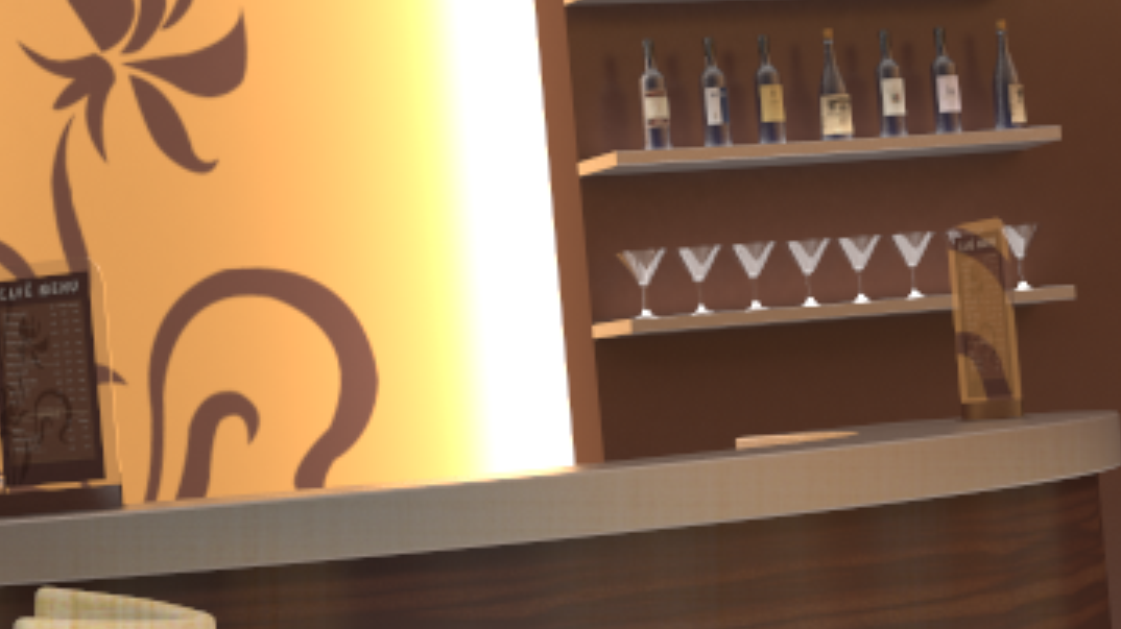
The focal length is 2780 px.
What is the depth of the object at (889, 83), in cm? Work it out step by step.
Endpoints: (886, 29), (893, 138)
True span ~ 28.9 cm
Apparent span = sqrt((893 - 886)**2 + (138 - 29)**2) = 109 px
Depth = focal length * true span / apparent span = 2780 * 28.9 / 109 = 737.1 cm
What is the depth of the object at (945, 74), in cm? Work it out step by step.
Endpoints: (941, 29), (946, 134)
True span ~ 28.0 cm
Apparent span = sqrt((946 - 941)**2 + (134 - 29)**2) = 105 px
Depth = focal length * true span / apparent span = 2780 * 28.0 / 105 = 741.3 cm
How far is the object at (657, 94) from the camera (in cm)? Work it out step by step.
Endpoints: (648, 38), (657, 150)
True span ~ 28.7 cm
Apparent span = sqrt((657 - 648)**2 + (150 - 38)**2) = 112 px
Depth = focal length * true span / apparent span = 2780 * 28.7 / 112 = 712.4 cm
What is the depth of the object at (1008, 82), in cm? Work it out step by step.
Endpoints: (999, 21), (1010, 129)
True span ~ 28.9 cm
Apparent span = sqrt((1010 - 999)**2 + (129 - 21)**2) = 109 px
Depth = focal length * true span / apparent span = 2780 * 28.9 / 109 = 737.1 cm
